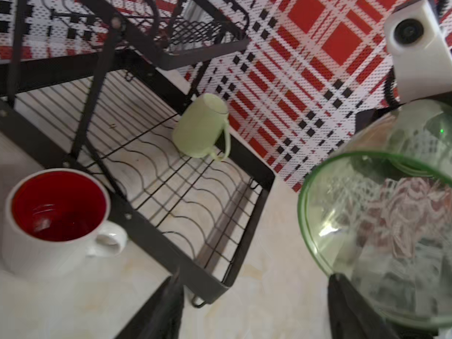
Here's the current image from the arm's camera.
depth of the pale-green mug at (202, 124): 0.46 metres
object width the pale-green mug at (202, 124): 0.10 metres
